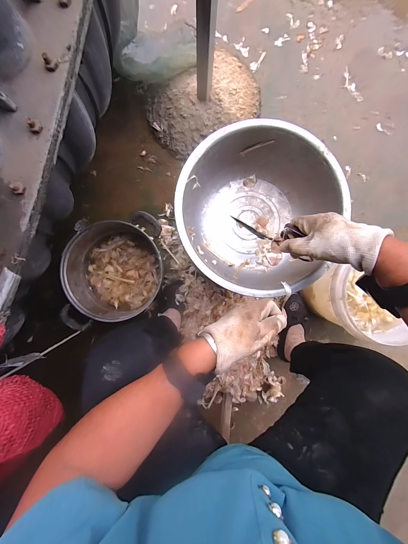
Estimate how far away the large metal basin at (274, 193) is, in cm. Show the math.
Endpoints: (259, 118), (259, 298)
True size ≈ 36.5 cm
Size in the image = 298 − 118 = 180 px
Focal length ≈ 210 px
Distance from the camera = focal length × true size ÷ size in the image = 210 × 36.5 ÷ 180 = 42.6 cm
